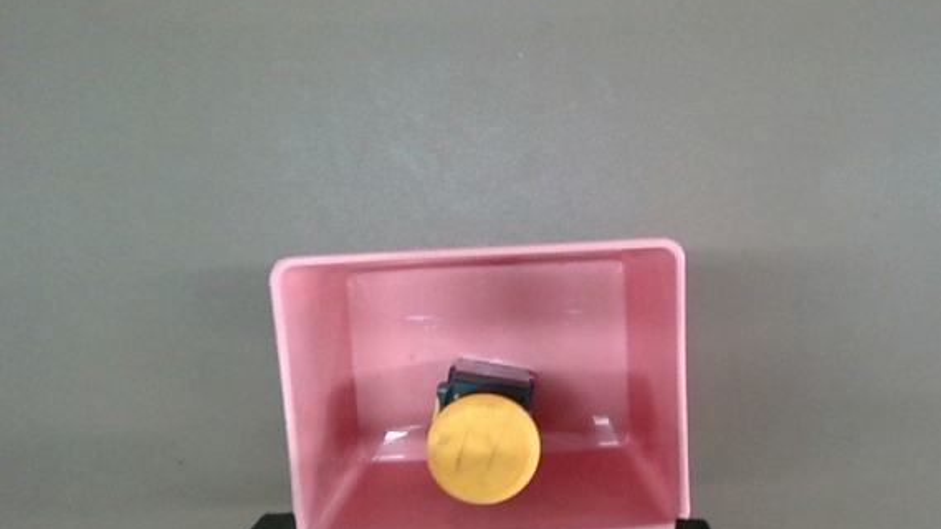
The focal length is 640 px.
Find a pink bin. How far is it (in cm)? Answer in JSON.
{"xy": [372, 328], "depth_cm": 28.9}
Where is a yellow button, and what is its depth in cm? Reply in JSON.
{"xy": [483, 443], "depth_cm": 21.7}
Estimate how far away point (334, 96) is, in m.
0.28
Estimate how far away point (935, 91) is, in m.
0.29
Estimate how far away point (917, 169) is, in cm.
29.5
